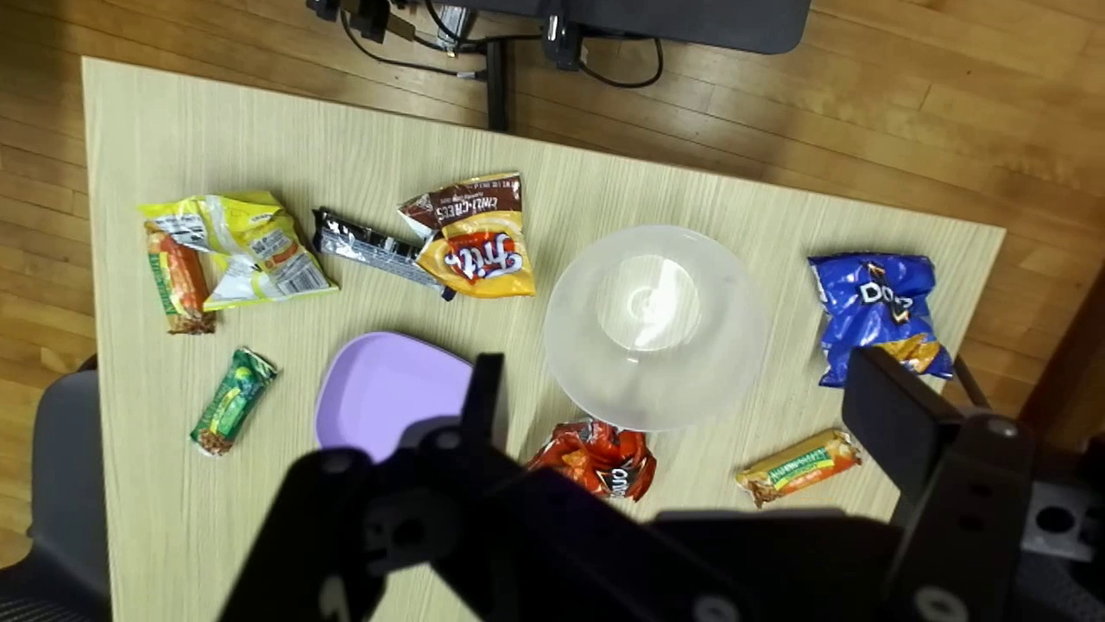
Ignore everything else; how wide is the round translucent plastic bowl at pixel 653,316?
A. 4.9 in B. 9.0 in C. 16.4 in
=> B
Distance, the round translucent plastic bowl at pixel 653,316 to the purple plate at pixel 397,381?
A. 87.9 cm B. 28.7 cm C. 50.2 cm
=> B
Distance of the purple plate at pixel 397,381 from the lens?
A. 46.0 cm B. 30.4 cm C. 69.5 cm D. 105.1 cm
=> C
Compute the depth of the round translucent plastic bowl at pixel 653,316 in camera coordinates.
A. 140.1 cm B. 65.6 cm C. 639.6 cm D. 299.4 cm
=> B
